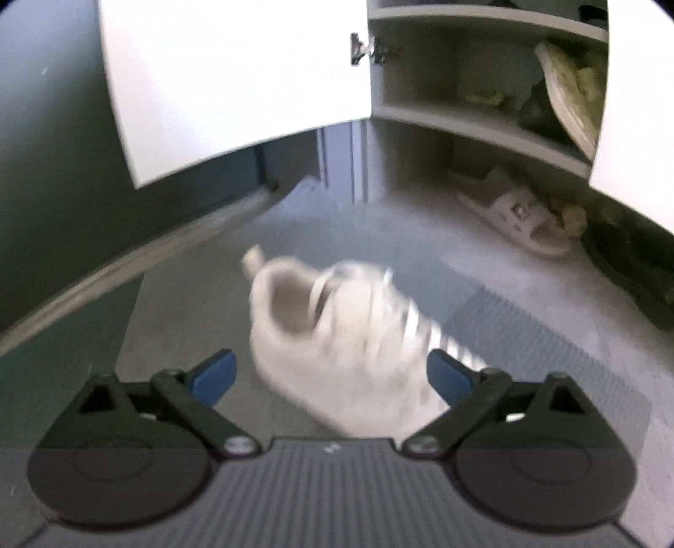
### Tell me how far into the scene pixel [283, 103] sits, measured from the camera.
15.5 in

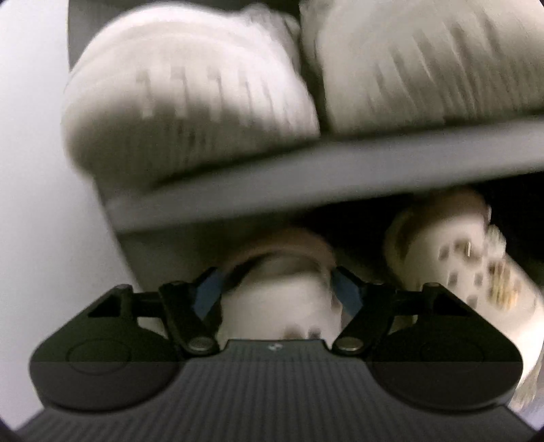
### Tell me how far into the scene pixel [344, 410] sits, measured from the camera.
1.5 in

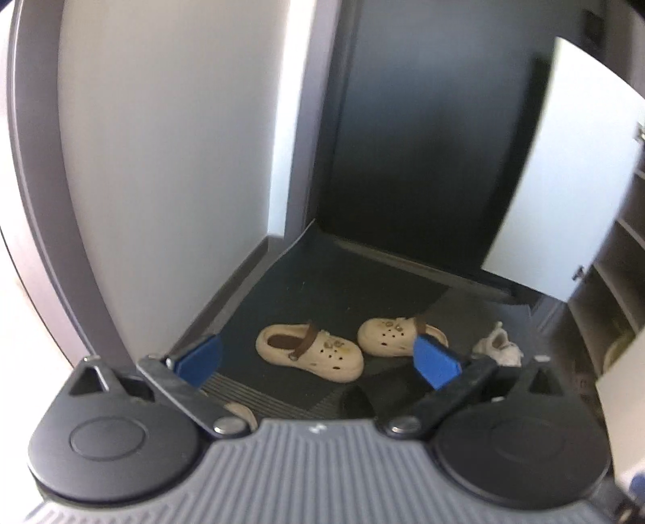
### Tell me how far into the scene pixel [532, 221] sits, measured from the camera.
28.7 in

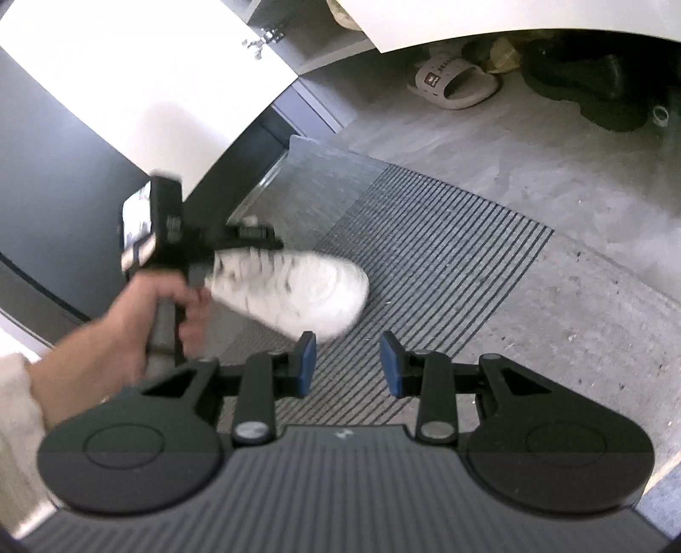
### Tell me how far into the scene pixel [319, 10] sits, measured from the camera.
20.5 in

